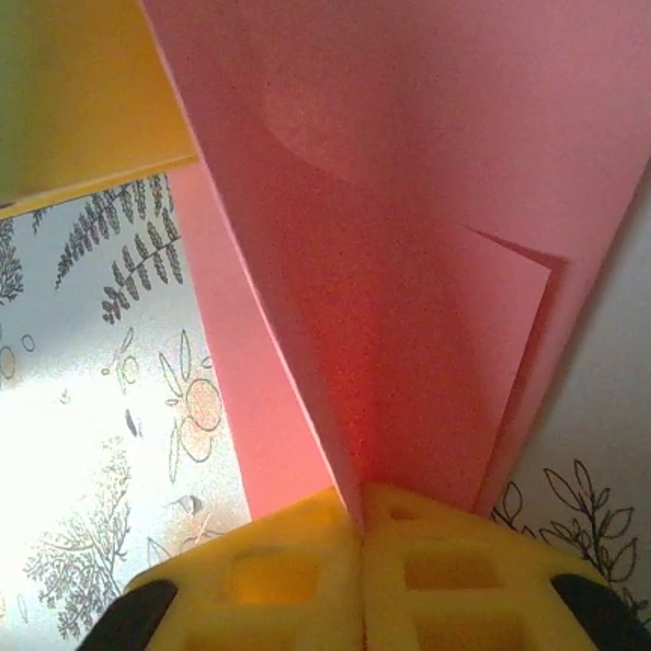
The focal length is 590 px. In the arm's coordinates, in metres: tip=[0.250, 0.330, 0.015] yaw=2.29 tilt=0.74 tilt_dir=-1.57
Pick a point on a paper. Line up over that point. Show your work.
Paper: at (482, 77)
Going straight down, the gripper lands at: (373, 506)
Gap right in the image ~ 0.021 m
Gap up in the image ~ 0.065 m
Image right, in the arm's axes = (cos(yaw), sin(yaw)) = (cos(2.29), sin(2.29)) = (-0.659, 0.752)
Image up, in the arm's axes = (-sin(yaw), cos(yaw)) = (-0.752, -0.659)
Move = gap right * image right + gap up * image up = 0.021 * (-0.659, 0.752) + 0.065 * (-0.752, -0.659) = (-0.063, -0.027) m
New position = tip + move = (0.250, 0.330) + (-0.063, -0.027) = (0.187, 0.303) m
Distance to move = sqrt((-0.063)**2 + (-0.027)**2) = 0.069 m
Already lined up (within 0.02 m)? 0.069 >= 0.02, so no
